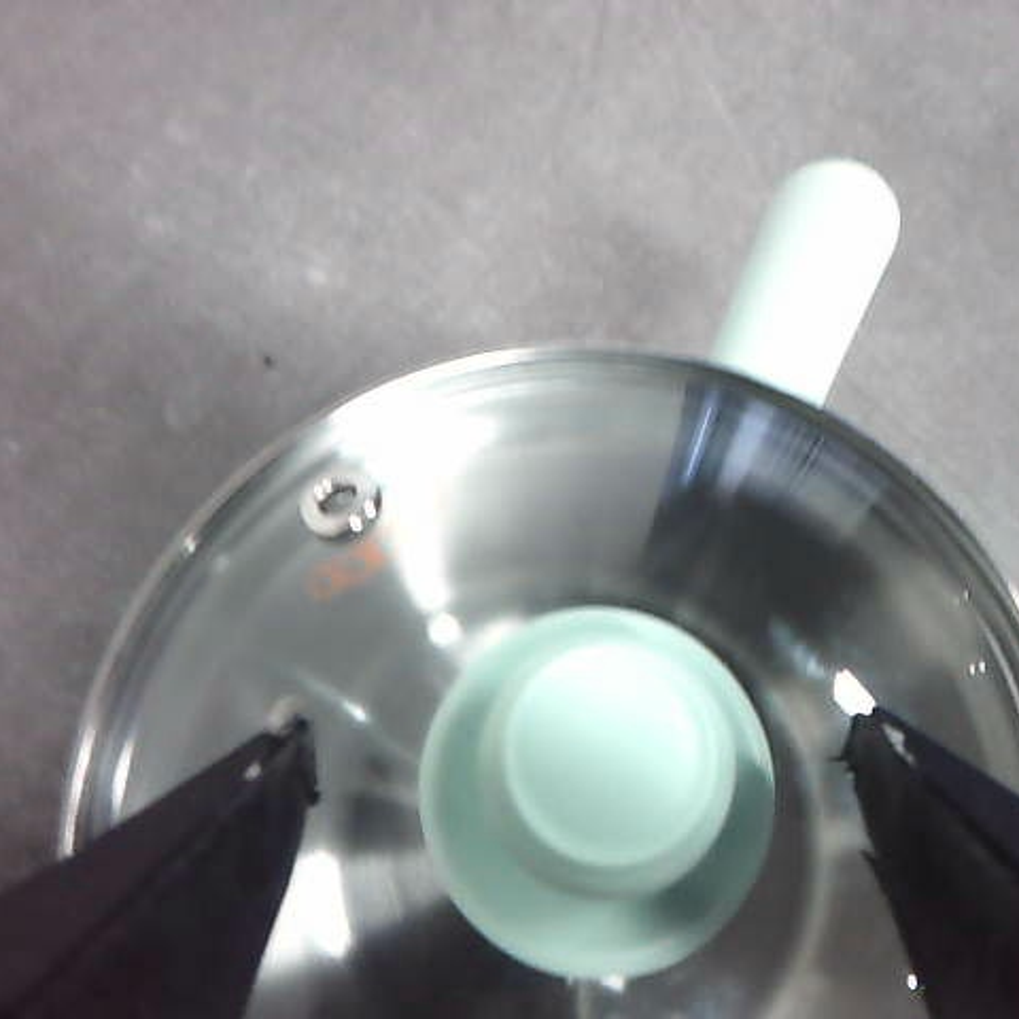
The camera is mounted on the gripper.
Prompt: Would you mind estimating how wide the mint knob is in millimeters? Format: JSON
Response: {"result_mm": 48}

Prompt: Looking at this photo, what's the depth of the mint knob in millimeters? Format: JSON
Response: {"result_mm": 113}

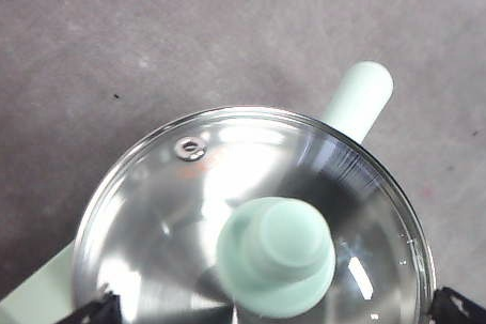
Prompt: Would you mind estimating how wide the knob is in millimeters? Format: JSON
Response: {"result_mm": 50}

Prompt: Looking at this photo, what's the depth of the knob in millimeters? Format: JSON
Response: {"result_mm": 171}

